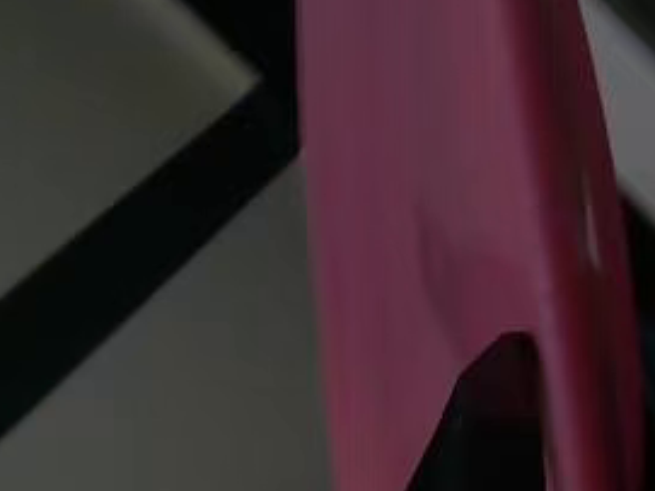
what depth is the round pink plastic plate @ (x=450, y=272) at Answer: roughly 137 millimeters
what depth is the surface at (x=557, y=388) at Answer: roughly 75 millimeters
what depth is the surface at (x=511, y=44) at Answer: roughly 75 millimeters
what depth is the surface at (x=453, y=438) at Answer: roughly 76 millimeters
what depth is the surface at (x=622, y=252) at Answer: roughly 84 millimeters
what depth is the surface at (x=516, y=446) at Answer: roughly 75 millimeters
